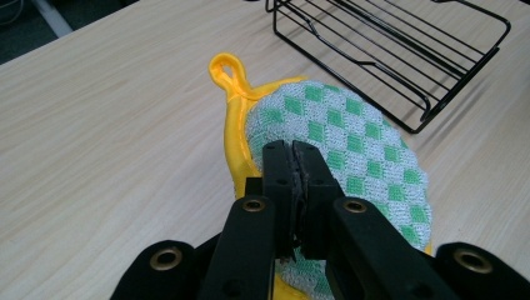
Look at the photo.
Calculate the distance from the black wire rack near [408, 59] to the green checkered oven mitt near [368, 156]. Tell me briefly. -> About 21.9 cm, straight-line.
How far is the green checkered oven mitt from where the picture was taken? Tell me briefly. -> I'd estimate 15.1 cm.
